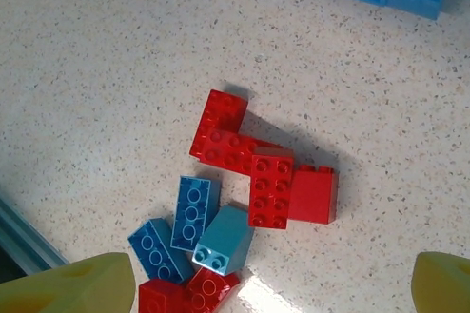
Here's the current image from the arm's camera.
If the image were rotated by 180 degrees, would the red block at (272,162) lie to the left or right of the light blue brick at (199,194)?
Answer:
Left.
Which word wrongly describes where the light blue brick at (199,194) is relative to the red block at (272,162), left or right?
Answer:
Right.
